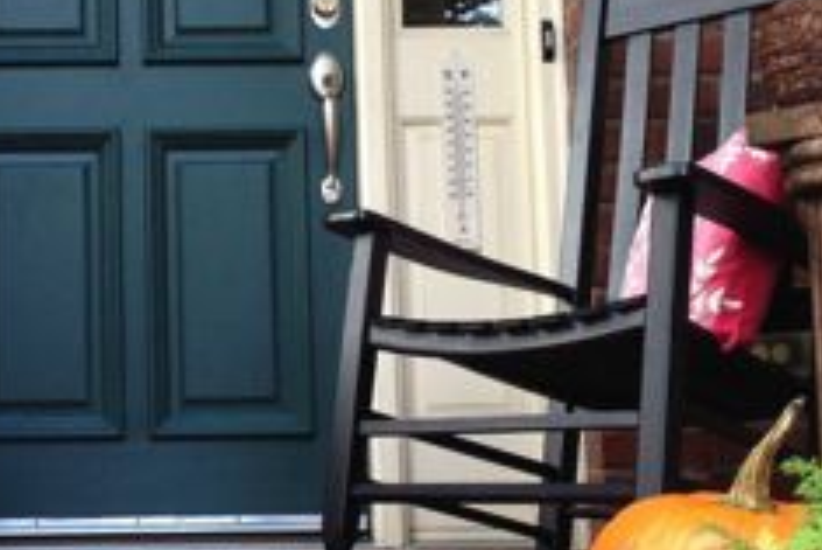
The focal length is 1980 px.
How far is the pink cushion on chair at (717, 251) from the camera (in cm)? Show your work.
Edge pixels: (738, 129), (738, 349)
Actual size ≈ 29.8 cm
Size in the image = 349 − 129 = 220 px
Depth = focal length × actual size ÷ size in the image = 1980 × 29.8 ÷ 220 = 268.2 cm
